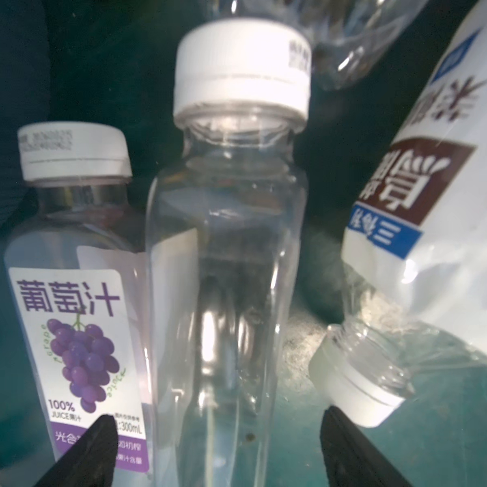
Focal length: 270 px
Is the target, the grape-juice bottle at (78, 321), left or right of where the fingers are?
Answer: Left.
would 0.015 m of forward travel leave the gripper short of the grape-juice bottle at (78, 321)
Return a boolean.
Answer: True
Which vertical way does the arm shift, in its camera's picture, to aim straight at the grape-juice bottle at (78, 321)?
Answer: Up.
